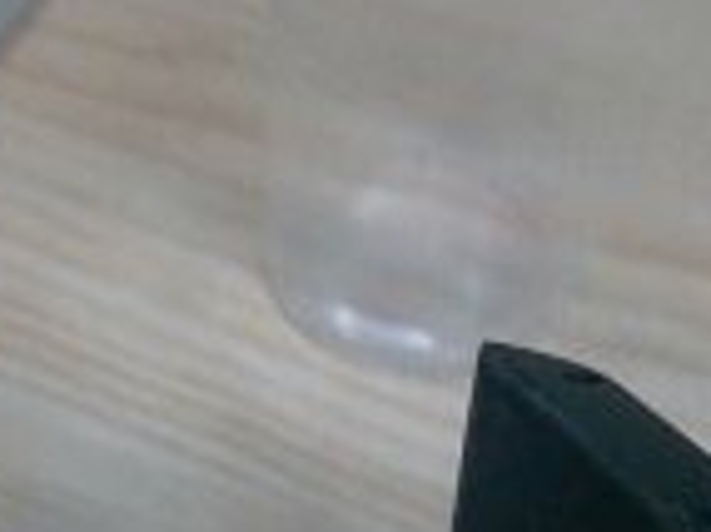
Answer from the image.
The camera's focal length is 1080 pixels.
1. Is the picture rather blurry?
Yes, it's quite blurry
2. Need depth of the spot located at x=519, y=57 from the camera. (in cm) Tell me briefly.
13.3 centimetres, roughly.
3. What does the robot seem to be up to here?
Possibly reaching for a clear object
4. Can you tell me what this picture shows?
A blurry close-up of a clear, rounded object on a light wood-grain surface, with a dark gripper finger at the lower right.
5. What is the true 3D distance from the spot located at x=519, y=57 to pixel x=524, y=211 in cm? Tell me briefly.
Approximately 2.9 centimetres.
